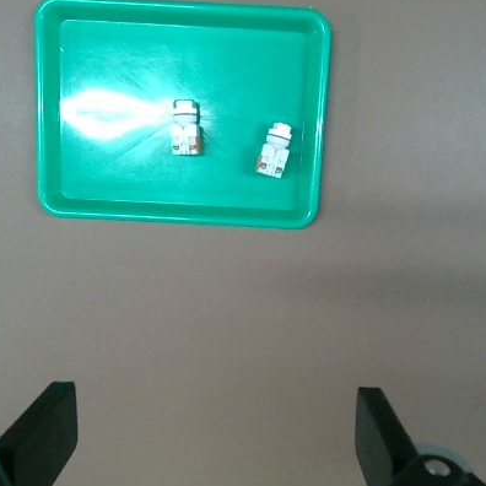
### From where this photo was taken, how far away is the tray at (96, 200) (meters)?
0.593 meters

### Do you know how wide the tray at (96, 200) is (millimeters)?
339 millimeters

